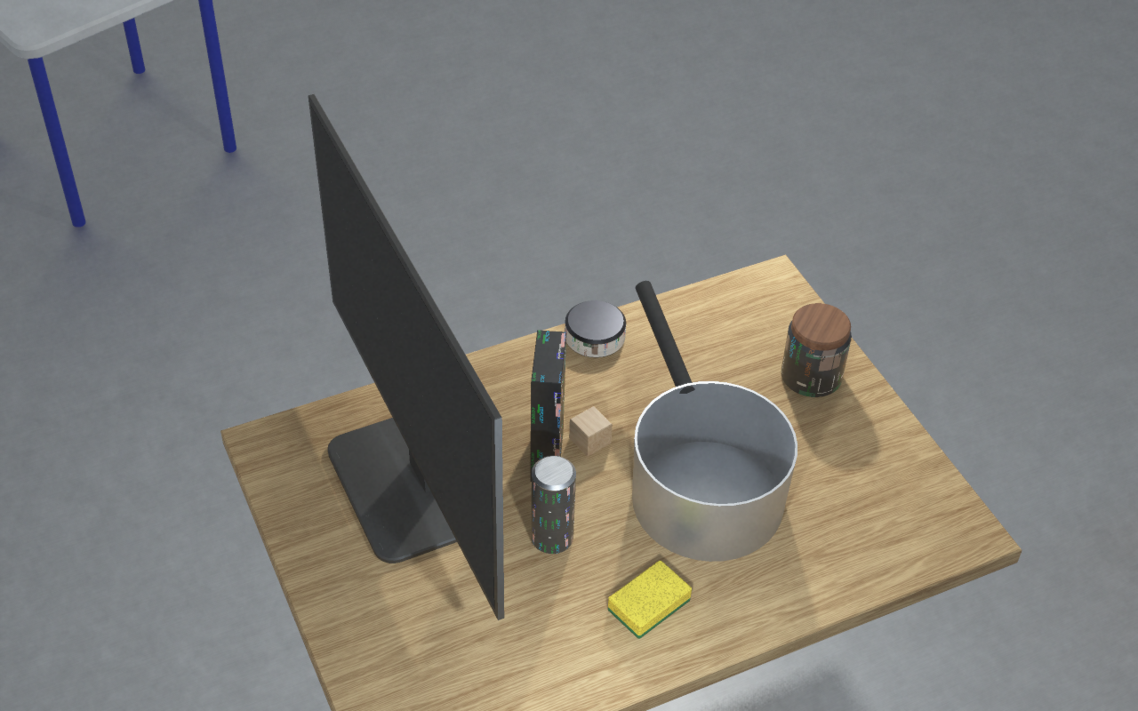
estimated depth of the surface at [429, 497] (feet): 6.6
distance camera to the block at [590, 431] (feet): 6.7
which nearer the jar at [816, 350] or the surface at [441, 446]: surface at [441, 446]
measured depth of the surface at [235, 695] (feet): 8.5
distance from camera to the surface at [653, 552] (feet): 6.5
